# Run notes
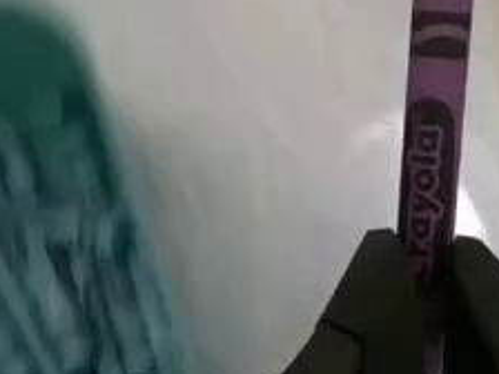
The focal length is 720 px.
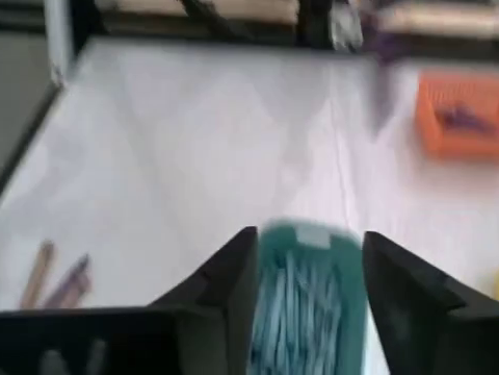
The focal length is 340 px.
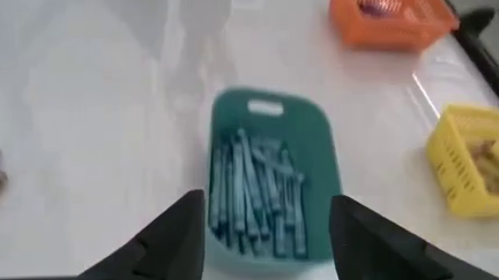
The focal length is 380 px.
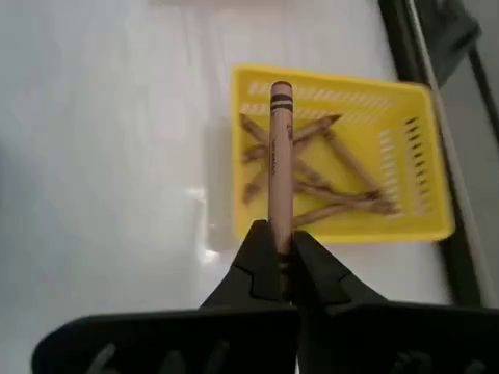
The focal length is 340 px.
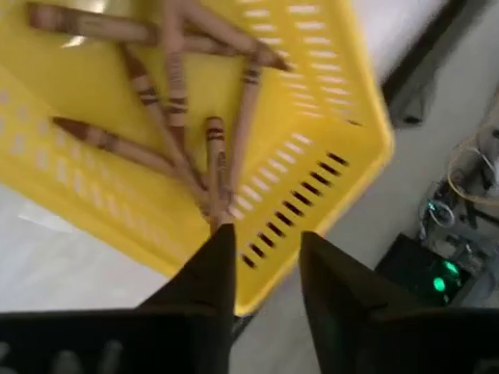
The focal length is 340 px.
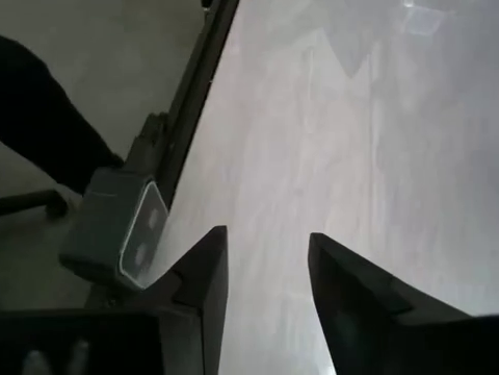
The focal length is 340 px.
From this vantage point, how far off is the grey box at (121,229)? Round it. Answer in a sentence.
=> The grey box at (121,229) lies at roughly 13 centimeters from the camera.
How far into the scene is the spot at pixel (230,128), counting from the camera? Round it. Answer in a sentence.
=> The spot at pixel (230,128) lies at roughly 23 centimeters from the camera.
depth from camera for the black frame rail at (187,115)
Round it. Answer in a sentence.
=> The camera is separated from the black frame rail at (187,115) by 22 centimeters.
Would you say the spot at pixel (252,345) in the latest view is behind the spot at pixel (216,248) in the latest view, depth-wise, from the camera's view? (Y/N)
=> Y
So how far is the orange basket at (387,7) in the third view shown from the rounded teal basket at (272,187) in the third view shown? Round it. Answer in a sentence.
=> The direct distance between the orange basket at (387,7) in the third view shown and the rounded teal basket at (272,187) in the third view shown works out to 40 centimeters.
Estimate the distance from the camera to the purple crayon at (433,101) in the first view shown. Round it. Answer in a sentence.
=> Along the camera's viewing axis, the purple crayon at (433,101) in the first view shown is 9 centimeters out.
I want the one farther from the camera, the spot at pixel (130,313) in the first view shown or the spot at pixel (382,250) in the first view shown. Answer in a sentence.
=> Ranking the spot at pixel (130,313) in the first view shown and the spot at pixel (382,250) in the first view shown by depth, the farther comes out as the spot at pixel (130,313) in the first view shown.
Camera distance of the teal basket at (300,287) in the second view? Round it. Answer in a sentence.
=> The teal basket at (300,287) in the second view is at a depth of 33 centimeters.
